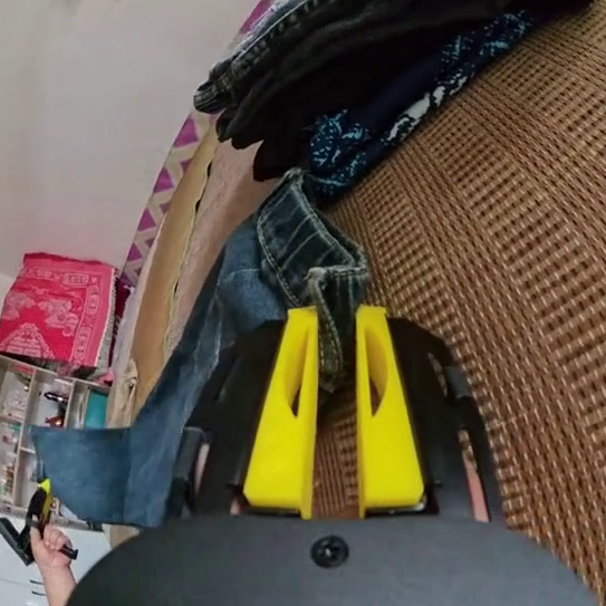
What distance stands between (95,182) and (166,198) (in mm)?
703

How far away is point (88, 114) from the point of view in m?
1.927

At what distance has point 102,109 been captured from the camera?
1.923 m

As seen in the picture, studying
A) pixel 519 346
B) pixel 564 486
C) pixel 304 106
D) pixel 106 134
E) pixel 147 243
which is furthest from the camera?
pixel 147 243

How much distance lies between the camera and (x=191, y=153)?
7.539 feet

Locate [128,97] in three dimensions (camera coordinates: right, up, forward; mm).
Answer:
(-1312, 1486, 1887)

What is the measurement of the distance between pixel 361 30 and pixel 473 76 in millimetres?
131

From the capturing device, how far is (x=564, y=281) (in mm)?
160

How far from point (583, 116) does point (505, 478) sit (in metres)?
0.277

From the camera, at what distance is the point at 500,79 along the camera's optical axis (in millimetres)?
235

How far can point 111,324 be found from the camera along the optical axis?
3.076 m

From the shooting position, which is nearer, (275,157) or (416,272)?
(416,272)

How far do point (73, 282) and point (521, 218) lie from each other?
3882 millimetres

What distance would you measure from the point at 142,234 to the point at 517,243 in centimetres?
332.8

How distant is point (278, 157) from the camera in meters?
0.474

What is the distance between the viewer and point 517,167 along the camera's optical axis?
208 mm

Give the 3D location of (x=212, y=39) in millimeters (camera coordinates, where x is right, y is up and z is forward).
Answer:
(-637, 1695, 1629)

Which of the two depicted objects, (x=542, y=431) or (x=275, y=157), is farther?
(x=275, y=157)

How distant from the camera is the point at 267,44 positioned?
326 millimetres

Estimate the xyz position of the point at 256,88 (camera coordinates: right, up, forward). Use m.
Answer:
(-0.072, 0.295, 0.385)

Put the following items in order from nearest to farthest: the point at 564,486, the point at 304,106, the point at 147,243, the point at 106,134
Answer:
the point at 564,486 → the point at 304,106 → the point at 106,134 → the point at 147,243

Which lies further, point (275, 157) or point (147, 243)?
point (147, 243)

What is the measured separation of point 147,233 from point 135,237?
0.514ft
